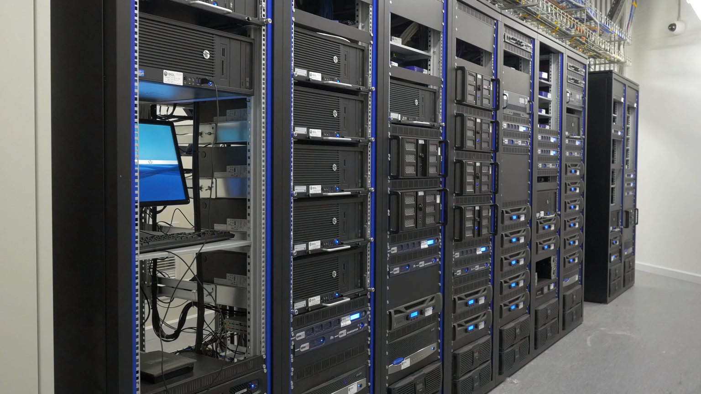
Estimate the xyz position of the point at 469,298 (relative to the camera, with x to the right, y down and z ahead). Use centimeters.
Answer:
(70, 60, 323)

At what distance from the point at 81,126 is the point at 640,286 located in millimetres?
6699

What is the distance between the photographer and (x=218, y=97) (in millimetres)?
2008

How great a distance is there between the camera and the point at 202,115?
2.24m

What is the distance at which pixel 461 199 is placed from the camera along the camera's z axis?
3121mm

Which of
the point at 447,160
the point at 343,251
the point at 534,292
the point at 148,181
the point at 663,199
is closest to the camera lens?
the point at 148,181

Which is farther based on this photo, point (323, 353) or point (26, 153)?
point (323, 353)

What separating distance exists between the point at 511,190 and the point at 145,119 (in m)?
2.46

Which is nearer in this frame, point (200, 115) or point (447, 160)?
point (200, 115)

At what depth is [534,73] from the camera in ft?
12.8

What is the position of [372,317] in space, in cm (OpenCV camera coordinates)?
(10, 54, 248)

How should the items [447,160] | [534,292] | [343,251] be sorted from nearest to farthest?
[343,251] → [447,160] → [534,292]

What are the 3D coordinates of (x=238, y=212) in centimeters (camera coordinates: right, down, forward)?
(-42, 6, 204)

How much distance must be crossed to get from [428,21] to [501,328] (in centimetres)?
201

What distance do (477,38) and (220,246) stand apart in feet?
6.89

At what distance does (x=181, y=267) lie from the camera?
13.8 feet

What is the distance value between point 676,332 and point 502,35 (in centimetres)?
309

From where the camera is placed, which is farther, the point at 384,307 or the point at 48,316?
the point at 384,307

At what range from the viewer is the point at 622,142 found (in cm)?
595

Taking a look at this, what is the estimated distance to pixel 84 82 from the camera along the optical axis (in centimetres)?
144

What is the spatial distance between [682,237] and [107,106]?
24.6ft

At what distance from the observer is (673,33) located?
7078 millimetres

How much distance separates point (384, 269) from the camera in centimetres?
253
